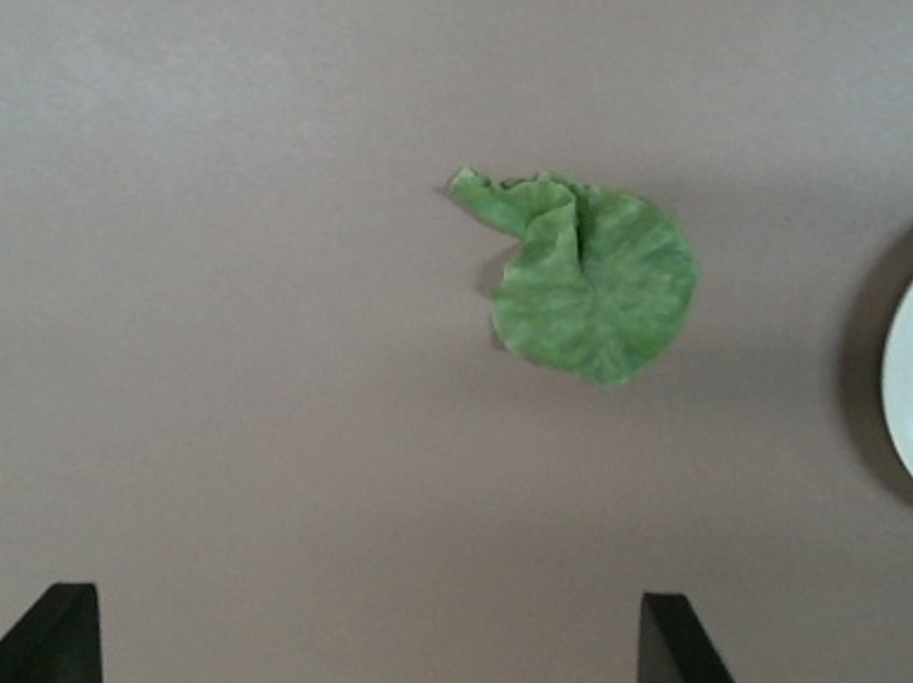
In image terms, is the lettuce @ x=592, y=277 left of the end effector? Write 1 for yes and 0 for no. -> 0
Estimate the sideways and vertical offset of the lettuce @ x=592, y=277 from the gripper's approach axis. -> right by 10 cm, up by 4 cm
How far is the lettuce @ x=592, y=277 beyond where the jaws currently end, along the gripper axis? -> 34 cm
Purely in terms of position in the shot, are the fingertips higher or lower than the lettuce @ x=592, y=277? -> lower
